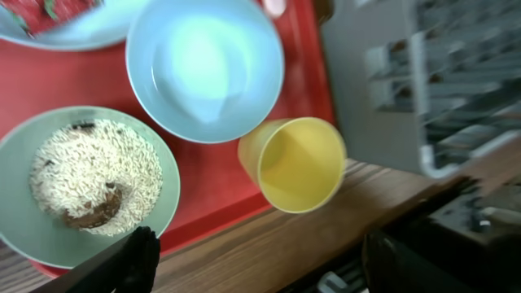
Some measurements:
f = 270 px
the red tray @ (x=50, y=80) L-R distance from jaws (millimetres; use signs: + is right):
-161
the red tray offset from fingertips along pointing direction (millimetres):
131
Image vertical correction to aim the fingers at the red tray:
up
